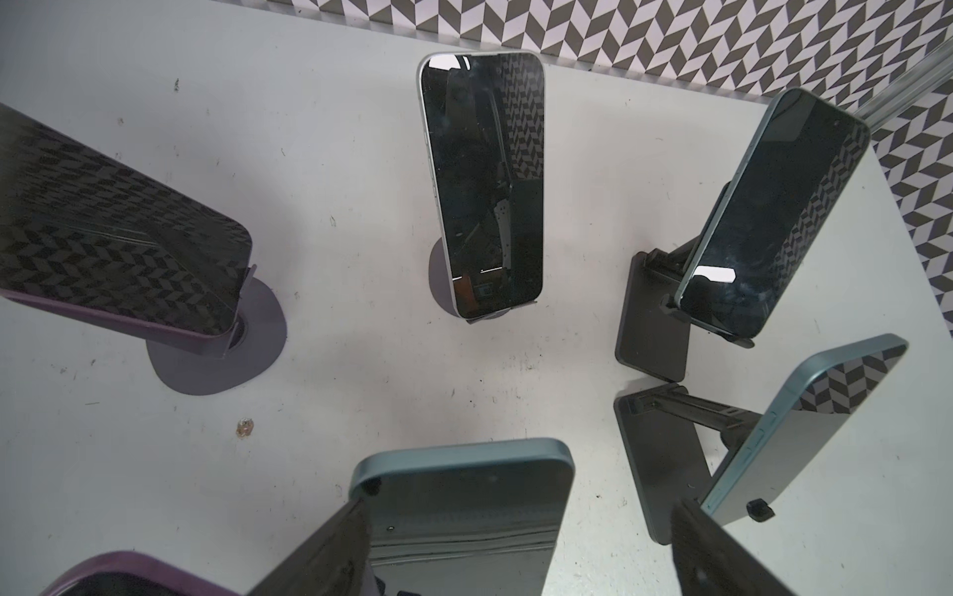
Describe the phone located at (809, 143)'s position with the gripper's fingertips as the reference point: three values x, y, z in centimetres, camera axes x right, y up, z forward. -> (20.3, 16.2, 12.9)
